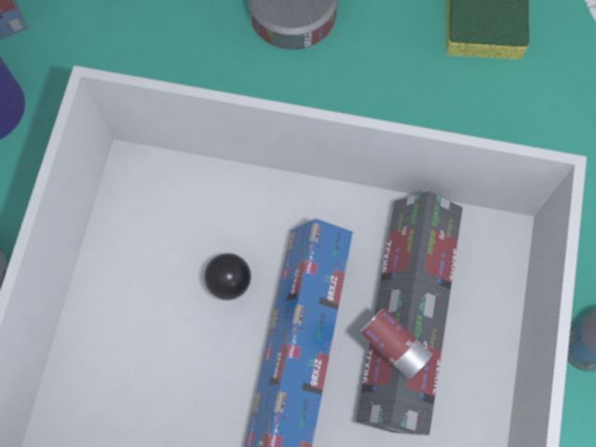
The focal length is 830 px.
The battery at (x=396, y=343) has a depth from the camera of 60.9 centimeters.
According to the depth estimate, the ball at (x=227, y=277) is 67.3 centimeters from the camera.
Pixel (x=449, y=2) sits 78.2 centimeters from the camera.
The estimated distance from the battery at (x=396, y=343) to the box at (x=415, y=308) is 4.8 centimeters.
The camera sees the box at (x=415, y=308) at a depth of 64.7 centimeters.
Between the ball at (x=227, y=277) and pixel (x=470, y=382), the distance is 21.8 centimeters.
